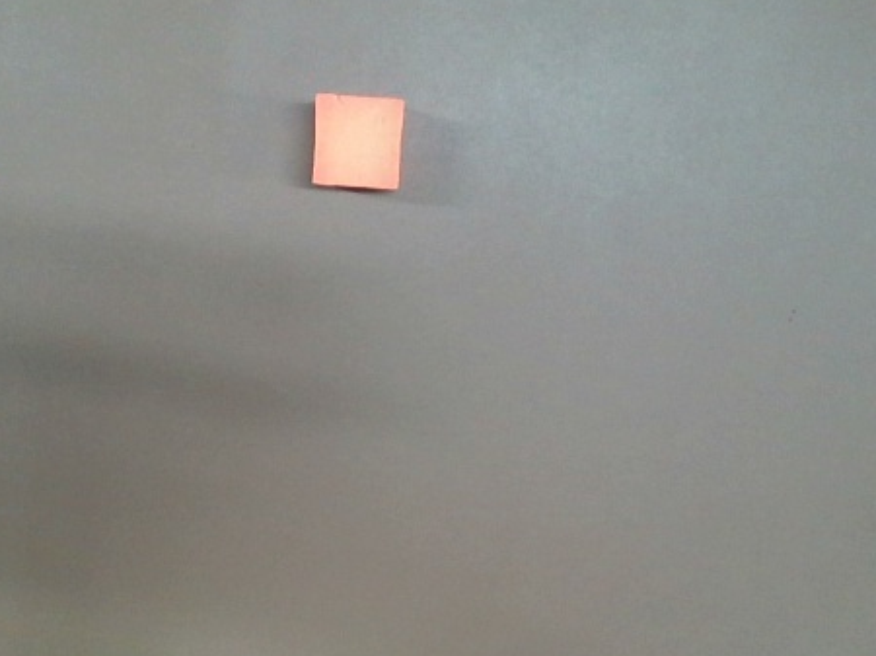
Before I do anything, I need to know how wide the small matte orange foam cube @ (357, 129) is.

Approx. 62 millimetres

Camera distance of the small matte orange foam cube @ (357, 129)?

Approx. 553 millimetres

